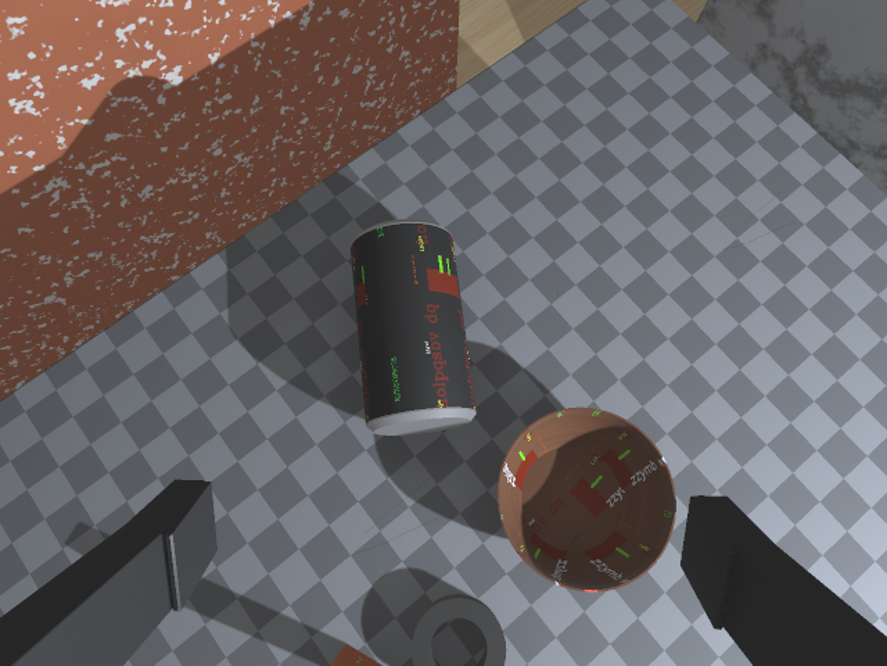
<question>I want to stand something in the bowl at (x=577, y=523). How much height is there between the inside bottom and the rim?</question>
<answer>41 mm</answer>
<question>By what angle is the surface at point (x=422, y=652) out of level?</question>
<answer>0°</answer>
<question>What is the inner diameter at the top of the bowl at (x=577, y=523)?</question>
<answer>97 mm</answer>
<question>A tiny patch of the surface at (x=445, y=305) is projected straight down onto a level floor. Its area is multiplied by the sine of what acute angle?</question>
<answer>47°</answer>
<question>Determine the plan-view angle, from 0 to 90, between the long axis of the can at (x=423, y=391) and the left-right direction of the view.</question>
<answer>83°</answer>
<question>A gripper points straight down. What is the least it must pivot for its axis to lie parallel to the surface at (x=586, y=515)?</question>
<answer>90°</answer>
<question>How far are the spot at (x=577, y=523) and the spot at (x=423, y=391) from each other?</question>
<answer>131 mm</answer>
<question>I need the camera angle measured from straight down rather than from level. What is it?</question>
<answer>16°</answer>
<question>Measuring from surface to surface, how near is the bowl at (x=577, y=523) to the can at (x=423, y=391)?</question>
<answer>28 mm</answer>
